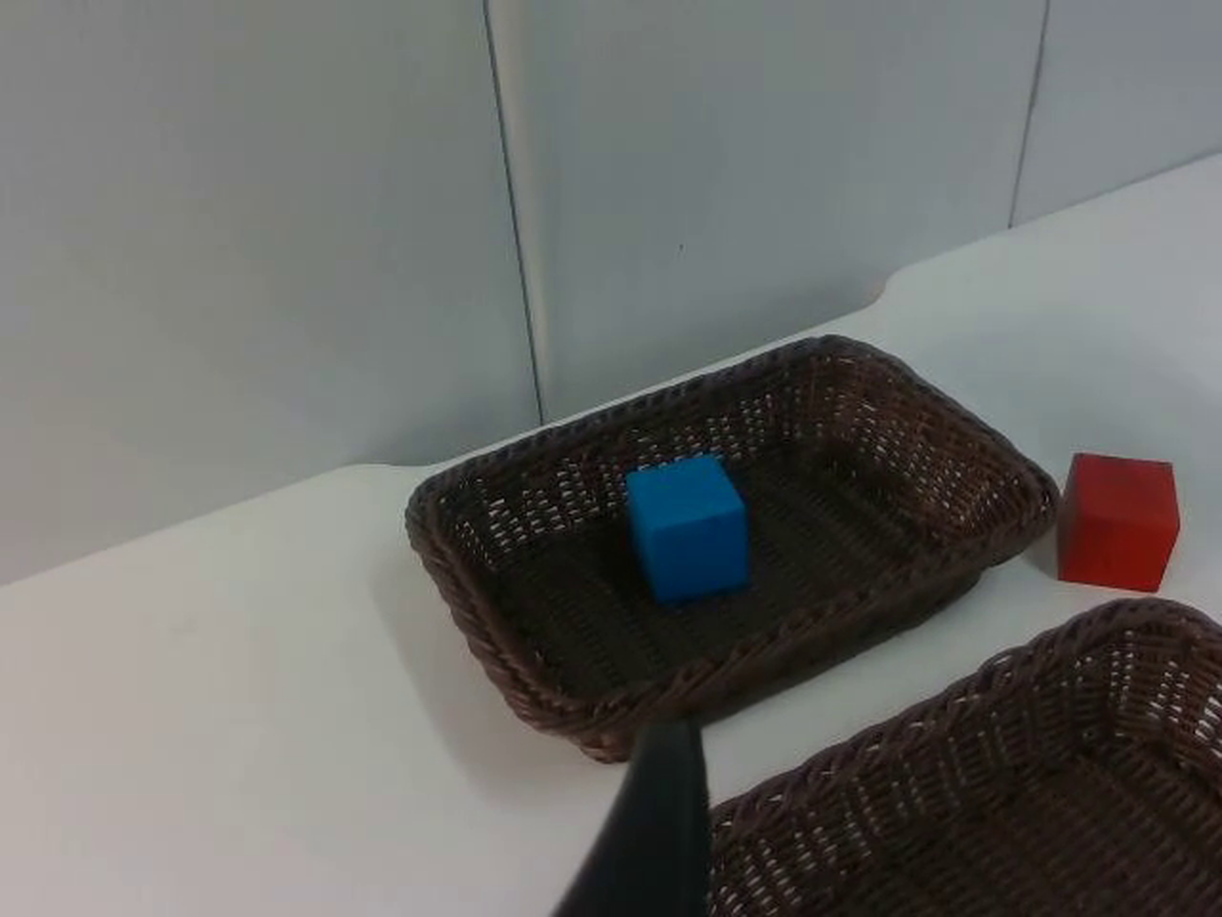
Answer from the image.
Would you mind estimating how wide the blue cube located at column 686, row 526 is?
Something like 5.8 centimeters.
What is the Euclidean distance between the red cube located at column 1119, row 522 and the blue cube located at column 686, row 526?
~21.7 centimeters
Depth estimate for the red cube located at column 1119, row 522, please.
About 58.8 centimeters.
